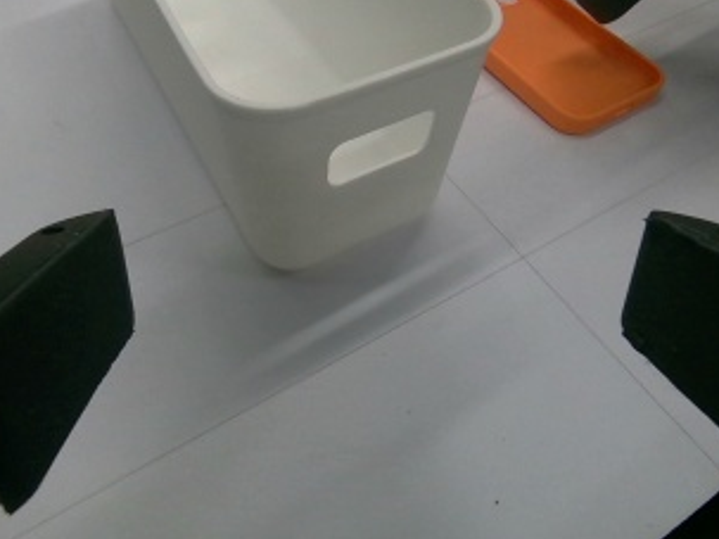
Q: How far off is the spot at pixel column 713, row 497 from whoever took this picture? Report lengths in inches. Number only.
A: 7.0
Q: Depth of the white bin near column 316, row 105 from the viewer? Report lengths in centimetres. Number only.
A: 13.8
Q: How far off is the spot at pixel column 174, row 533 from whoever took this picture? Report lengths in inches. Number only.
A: 6.4
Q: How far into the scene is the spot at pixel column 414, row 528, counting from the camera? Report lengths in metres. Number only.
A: 0.167
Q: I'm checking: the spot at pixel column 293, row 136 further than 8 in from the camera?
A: No
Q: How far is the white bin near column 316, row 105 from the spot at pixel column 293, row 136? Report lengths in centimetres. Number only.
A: 1.2
